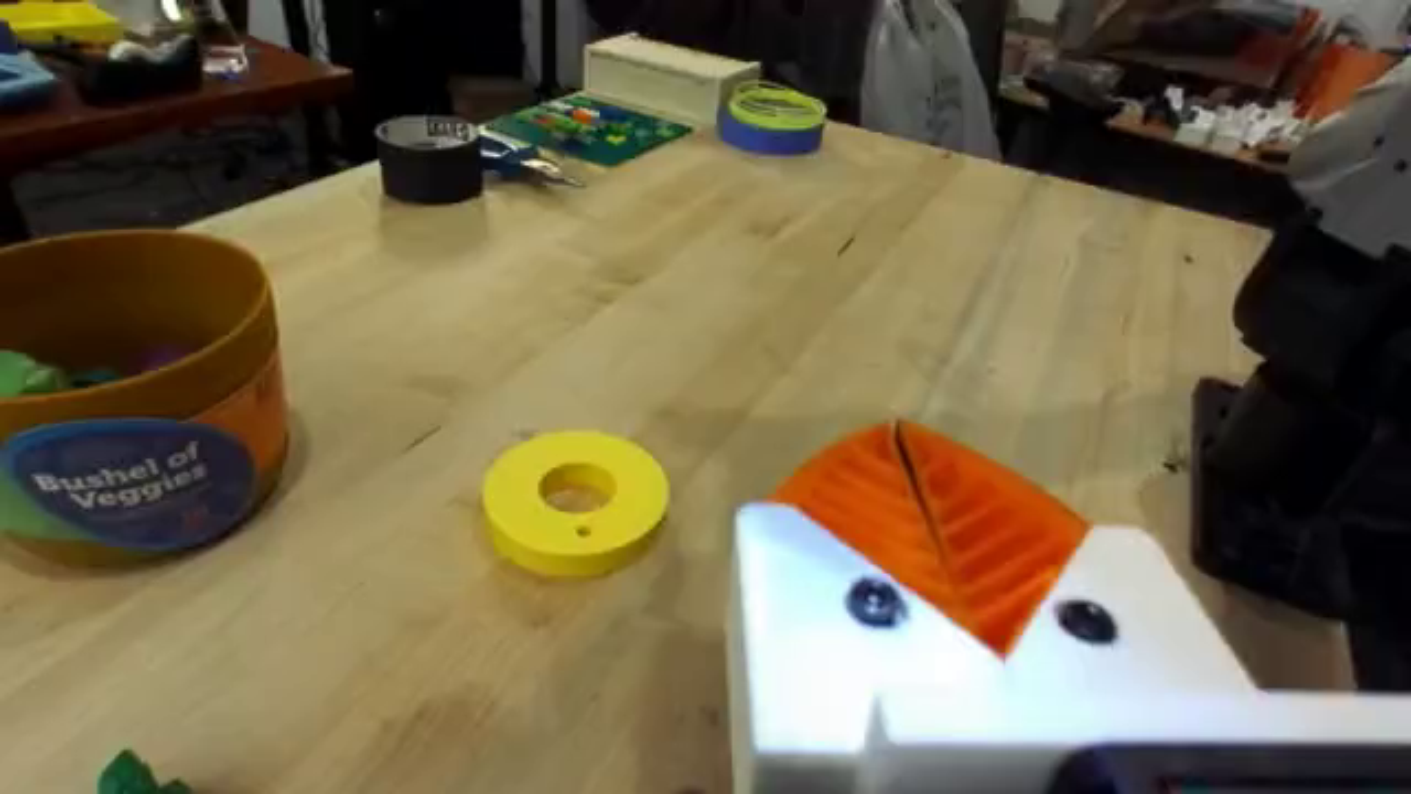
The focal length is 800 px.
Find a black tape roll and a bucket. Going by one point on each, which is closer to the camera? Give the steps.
Black tape roll: pixel (428, 144), depth ≈ 66.3 cm
Bucket: pixel (144, 453), depth ≈ 30.7 cm
Comparison: 30.7 < 66.3
Closer to the camera: bucket
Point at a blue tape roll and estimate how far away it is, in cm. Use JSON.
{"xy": [766, 142], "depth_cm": 85.9}
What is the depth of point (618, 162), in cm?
79.8
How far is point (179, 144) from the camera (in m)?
3.103
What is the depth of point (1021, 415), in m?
0.503
